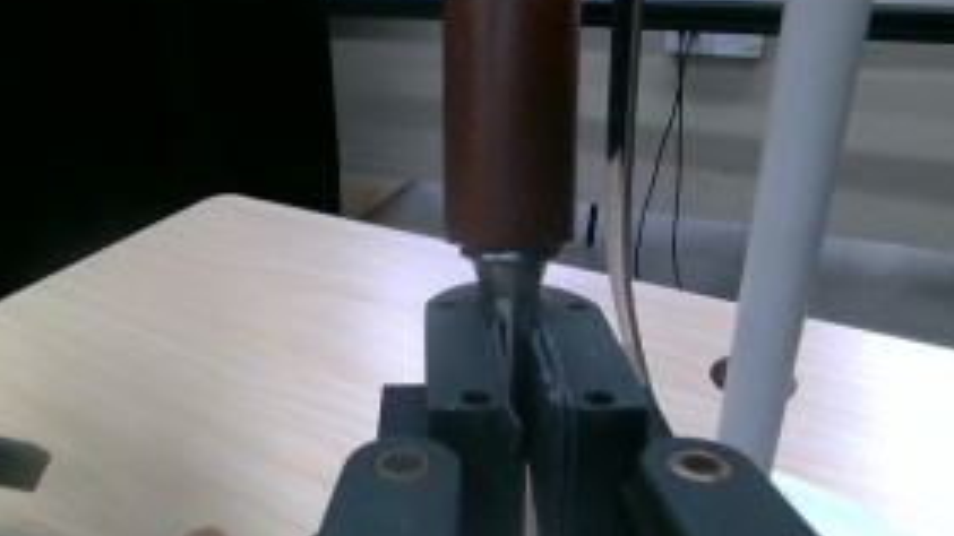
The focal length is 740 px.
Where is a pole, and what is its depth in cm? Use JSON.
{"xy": [806, 150], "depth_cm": 18.2}
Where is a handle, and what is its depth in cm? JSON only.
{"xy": [510, 62], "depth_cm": 9.3}
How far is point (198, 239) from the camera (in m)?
0.667
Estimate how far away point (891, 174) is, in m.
1.344
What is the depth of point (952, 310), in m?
1.591
